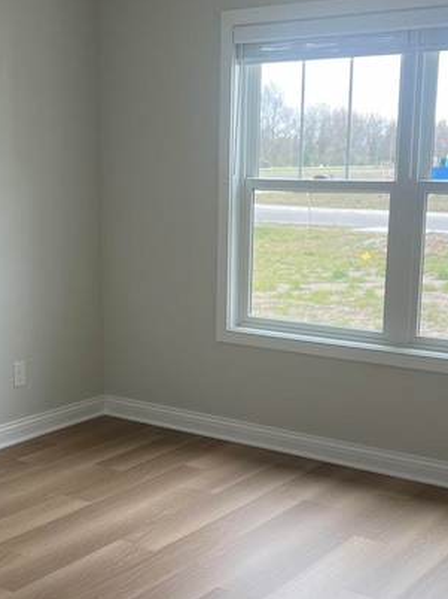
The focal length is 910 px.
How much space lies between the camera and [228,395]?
4899 mm

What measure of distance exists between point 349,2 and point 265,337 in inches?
64.7

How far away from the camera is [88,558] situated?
3.39 m

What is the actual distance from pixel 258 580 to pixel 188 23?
9.45ft

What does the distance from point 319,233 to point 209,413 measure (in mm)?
1173

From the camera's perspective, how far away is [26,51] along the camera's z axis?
4.65 meters

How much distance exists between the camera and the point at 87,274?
17.1 ft

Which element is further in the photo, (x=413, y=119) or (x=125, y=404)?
(x=125, y=404)

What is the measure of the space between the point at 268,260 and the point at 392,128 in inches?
36.2

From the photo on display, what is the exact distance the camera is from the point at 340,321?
4.57 metres

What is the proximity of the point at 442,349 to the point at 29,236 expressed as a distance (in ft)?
7.10

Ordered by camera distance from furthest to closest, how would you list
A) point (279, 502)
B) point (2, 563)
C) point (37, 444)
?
point (37, 444) > point (279, 502) > point (2, 563)

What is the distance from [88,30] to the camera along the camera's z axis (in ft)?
16.6

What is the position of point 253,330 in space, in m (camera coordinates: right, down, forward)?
(0.15, 0.16, 4.81)

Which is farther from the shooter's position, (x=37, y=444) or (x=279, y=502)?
(x=37, y=444)

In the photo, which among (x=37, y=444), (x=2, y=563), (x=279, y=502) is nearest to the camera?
(x=2, y=563)

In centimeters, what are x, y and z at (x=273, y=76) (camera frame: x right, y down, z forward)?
(24, -111, 464)

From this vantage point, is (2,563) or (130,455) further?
(130,455)

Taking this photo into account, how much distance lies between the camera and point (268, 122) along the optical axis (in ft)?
15.3

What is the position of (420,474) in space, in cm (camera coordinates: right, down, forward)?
(92, 82, 430)

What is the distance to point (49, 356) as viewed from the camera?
4.98 m

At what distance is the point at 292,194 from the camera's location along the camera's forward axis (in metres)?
4.63

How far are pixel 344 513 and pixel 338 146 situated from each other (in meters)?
1.74
